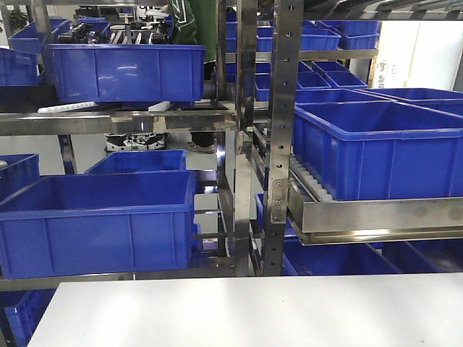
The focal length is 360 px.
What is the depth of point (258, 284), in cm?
78.3
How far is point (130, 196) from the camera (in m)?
1.166
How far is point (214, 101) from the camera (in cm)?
147.1
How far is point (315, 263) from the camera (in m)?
1.394
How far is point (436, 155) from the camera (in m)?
0.751
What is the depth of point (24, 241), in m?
0.847
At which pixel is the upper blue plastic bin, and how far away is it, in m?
(83, 72), 1.113 m
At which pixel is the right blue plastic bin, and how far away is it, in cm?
(370, 150), 74.4 cm
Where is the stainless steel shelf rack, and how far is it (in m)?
(316, 220), 0.760 m
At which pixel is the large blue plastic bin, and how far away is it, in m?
(104, 222), 0.850 m
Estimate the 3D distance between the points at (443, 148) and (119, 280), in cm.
74.7
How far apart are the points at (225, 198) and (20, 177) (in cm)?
78.5
